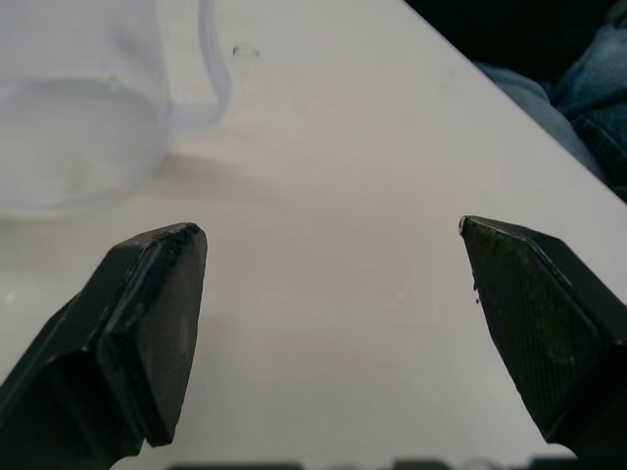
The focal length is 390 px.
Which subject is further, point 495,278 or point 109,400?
point 495,278

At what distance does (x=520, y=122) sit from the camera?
27.0 centimetres

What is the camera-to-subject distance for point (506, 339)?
0.079m

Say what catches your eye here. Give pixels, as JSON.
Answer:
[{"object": "cup", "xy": [79, 117]}]

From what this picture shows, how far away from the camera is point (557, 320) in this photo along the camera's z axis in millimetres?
63

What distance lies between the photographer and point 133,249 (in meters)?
0.071

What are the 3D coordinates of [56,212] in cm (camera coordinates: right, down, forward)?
(-10.5, -0.7, 15.6)

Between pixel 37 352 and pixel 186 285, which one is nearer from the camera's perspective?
pixel 37 352

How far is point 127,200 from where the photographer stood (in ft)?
0.540

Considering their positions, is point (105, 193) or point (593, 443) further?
point (105, 193)

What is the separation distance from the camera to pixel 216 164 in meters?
0.185

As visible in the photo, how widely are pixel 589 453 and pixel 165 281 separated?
0.076m

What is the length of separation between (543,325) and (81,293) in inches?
3.09

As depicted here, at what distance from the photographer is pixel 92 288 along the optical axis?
0.204 feet

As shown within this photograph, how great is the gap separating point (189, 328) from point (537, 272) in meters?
0.069

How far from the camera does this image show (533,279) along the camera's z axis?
69mm

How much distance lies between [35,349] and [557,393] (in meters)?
0.084

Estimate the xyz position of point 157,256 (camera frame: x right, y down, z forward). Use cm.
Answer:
(-2.8, 0.5, 7.0)
